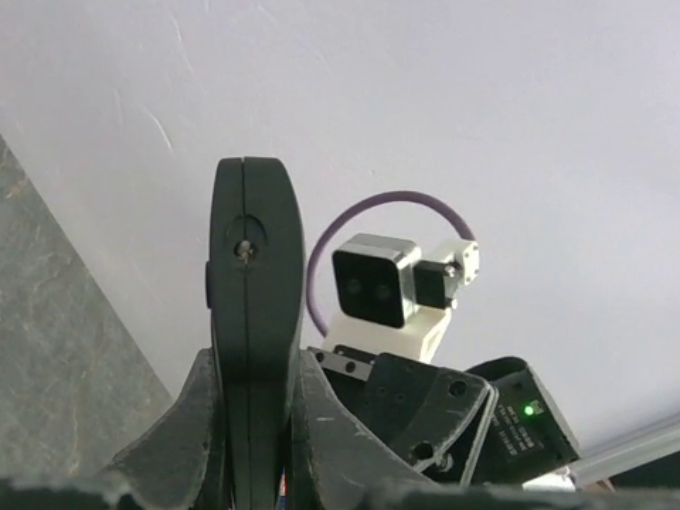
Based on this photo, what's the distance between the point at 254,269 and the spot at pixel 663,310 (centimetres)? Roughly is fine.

Approximately 84 cm.

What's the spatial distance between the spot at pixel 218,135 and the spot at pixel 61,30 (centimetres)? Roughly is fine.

Approximately 22 cm.

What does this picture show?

It shows a robot gripper holding a dark object with a screw in it, with another device carrying a small camera-like module and a purple cable nearby.

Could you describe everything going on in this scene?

A dark, rounded object with a seam and a screw stands upright between the gripper's grey fingers, in front of a plain pale surface. To the right is another piece of robotic equipment with a small camera-like module, a looping purple cable and a black housing with a glowing green light. A grey, stone-patterned surface fills the lower left.

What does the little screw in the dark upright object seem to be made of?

Metal

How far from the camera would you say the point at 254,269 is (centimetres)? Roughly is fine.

Approximately 9 cm.

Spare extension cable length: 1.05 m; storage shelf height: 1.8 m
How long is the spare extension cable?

1.05 m

